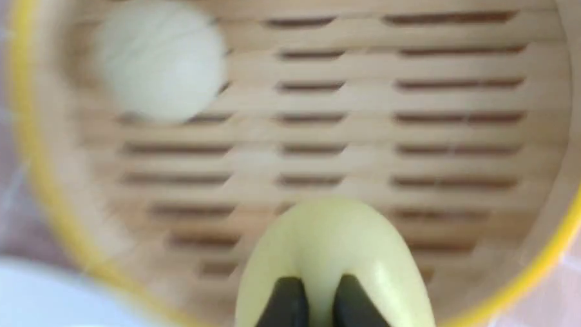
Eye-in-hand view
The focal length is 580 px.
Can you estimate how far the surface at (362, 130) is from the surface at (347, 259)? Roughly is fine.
Roughly 15 cm.
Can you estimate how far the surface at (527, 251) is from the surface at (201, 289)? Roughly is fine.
Roughly 14 cm.
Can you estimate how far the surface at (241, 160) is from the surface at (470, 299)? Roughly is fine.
Roughly 11 cm.
